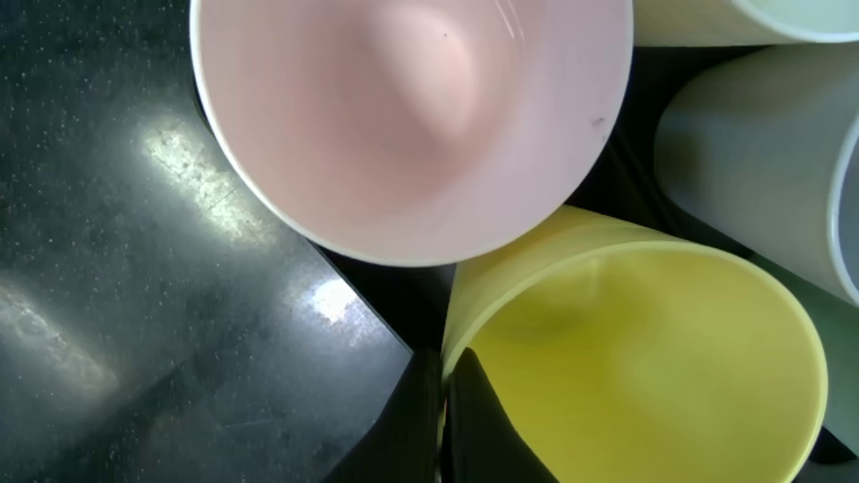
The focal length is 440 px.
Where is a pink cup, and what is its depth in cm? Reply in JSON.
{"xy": [412, 114], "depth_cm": 14.4}
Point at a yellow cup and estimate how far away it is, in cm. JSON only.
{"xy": [642, 341], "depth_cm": 13.9}
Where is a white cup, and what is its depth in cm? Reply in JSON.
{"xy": [759, 126], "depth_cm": 11.3}
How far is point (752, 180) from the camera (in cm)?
11.4
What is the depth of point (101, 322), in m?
0.17
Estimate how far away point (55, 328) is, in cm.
17.0
